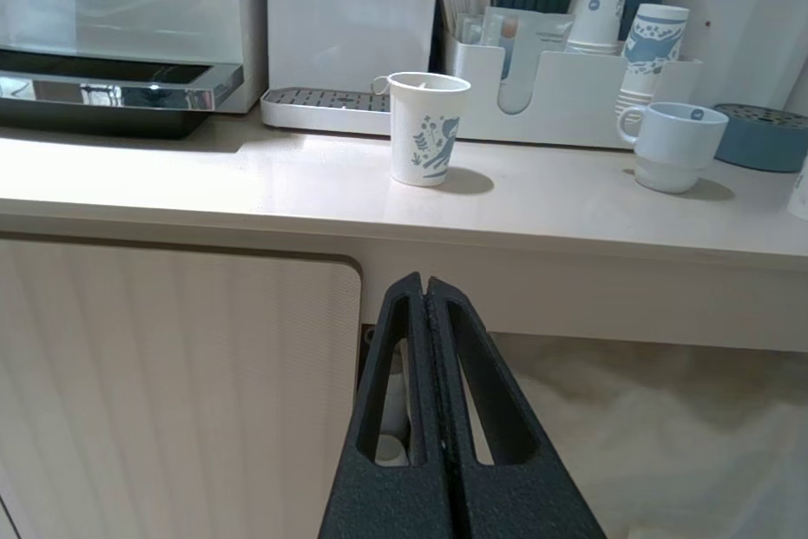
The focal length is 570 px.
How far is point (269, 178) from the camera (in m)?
0.525
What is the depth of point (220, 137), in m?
0.610
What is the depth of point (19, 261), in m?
0.475
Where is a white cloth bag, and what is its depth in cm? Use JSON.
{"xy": [732, 445], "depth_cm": 74.3}
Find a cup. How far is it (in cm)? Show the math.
Pixel: (677, 140)
Edge pixels: (619, 135), (713, 156)
Size in the image = sqrt((713 - 619)^2 + (156 - 135)^2) = 96 px
Physical size ≈ 9.3 cm
Depth = focal length * physical size / size in the image = 570 * 9.3 / 96 = 55.2 cm
